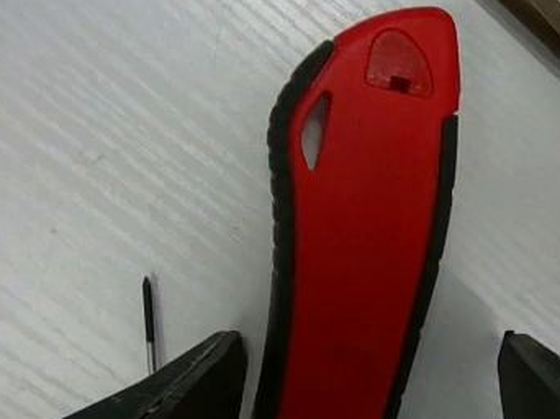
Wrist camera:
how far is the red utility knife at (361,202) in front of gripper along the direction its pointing The red utility knife at (361,202) is 1.5 centimetres ahead.
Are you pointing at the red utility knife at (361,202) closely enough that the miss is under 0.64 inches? no
